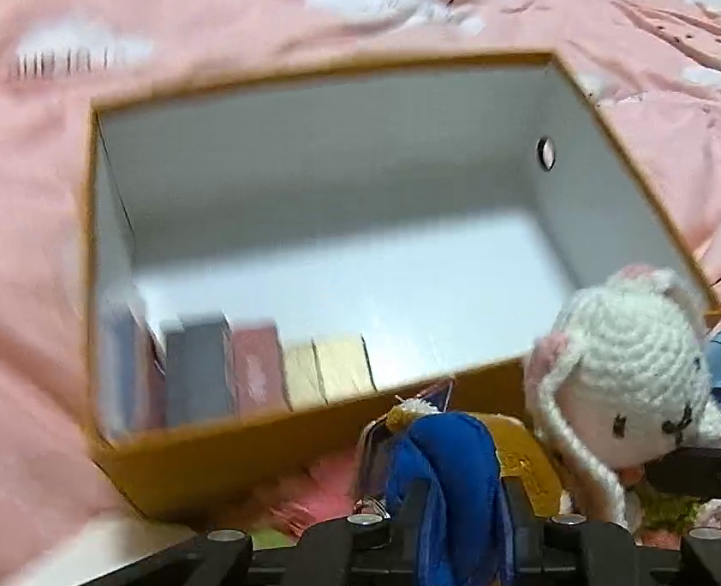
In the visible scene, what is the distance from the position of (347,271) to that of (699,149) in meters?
0.325

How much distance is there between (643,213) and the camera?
328 millimetres

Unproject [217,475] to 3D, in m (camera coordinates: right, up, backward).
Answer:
(-0.064, -0.078, -0.266)

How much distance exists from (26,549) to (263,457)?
0.444 ft

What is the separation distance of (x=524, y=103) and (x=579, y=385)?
0.939 ft

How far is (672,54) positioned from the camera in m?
0.811

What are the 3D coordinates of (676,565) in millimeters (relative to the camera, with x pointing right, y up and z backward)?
(47, -42, -82)

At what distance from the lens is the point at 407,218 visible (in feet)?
1.459

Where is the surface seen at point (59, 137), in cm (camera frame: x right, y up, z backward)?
(-23.7, 12.2, -44.8)

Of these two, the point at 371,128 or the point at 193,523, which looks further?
the point at 371,128

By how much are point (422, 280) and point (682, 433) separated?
0.804ft

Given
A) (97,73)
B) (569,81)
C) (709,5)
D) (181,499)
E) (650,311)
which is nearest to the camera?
(650,311)

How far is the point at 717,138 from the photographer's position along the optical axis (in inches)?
20.35

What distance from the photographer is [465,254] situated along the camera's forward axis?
428 millimetres

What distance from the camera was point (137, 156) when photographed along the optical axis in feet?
1.236

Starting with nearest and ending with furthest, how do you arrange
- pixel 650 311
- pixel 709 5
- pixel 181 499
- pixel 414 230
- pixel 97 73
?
pixel 650 311
pixel 181 499
pixel 414 230
pixel 97 73
pixel 709 5

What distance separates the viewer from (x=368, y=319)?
39.5cm

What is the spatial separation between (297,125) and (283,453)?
0.701ft

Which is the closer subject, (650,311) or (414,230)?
(650,311)

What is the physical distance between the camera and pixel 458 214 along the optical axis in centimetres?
44.9

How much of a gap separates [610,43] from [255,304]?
0.683 metres

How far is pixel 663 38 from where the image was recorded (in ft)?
2.780
